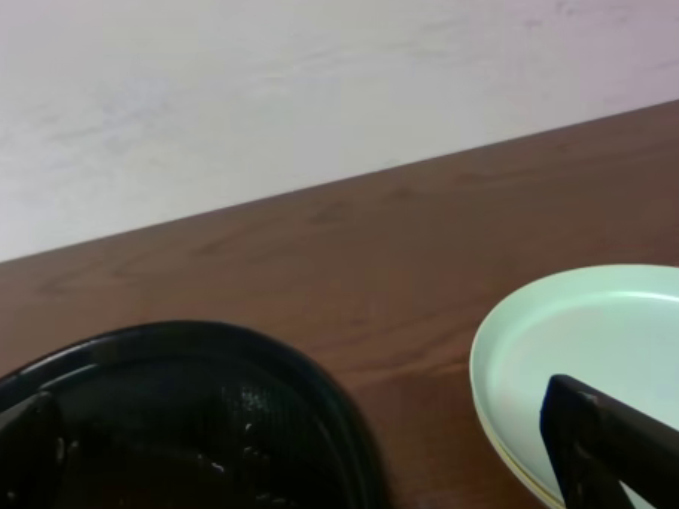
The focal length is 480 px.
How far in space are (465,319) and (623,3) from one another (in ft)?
1.54

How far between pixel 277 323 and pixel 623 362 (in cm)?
23.5

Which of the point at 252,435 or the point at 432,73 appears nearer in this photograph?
the point at 252,435

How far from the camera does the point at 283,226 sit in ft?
1.77

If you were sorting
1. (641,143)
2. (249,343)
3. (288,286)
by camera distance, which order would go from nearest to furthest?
(249,343) < (288,286) < (641,143)

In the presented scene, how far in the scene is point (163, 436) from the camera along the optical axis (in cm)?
30.1

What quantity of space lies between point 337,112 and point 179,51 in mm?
195

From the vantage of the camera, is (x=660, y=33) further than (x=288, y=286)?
Yes

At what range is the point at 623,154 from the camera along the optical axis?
1.761 ft

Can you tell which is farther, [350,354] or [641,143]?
[641,143]

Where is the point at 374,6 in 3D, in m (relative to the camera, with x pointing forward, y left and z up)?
(0.541, -0.038, 0.277)

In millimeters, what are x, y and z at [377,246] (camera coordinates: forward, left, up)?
(466, -35, 8)

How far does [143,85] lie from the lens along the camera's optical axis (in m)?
0.51

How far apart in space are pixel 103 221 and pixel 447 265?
43.0cm

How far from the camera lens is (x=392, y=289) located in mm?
407

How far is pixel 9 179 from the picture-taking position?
1.777ft

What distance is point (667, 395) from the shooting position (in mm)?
274

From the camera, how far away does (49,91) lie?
0.50 m

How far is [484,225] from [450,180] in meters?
0.11

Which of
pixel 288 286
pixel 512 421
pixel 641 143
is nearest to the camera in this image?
pixel 512 421

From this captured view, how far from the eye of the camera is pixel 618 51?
613mm

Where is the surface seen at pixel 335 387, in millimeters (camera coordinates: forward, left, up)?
(302, 3, -83)

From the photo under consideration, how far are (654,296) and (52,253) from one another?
62.6 centimetres
